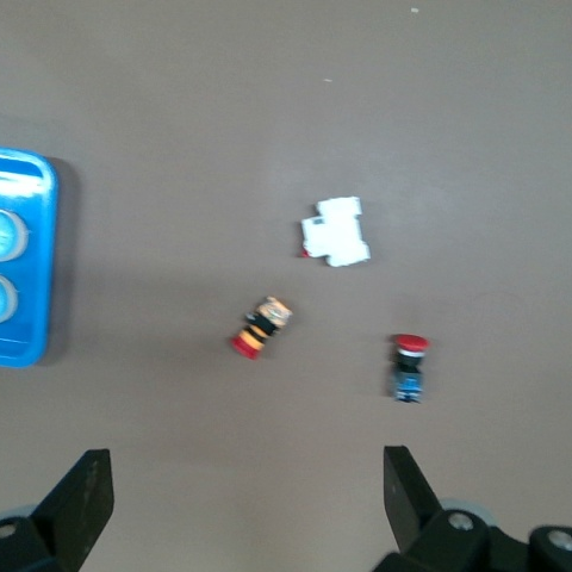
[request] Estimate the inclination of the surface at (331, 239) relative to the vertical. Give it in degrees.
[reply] 89
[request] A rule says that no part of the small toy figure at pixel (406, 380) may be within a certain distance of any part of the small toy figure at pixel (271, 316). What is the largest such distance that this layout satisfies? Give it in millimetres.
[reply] 132
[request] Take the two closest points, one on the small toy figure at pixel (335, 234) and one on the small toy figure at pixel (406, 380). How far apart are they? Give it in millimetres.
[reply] 106
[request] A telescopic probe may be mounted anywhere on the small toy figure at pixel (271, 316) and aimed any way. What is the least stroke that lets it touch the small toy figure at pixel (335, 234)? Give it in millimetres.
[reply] 63
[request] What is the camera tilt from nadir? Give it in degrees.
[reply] 7
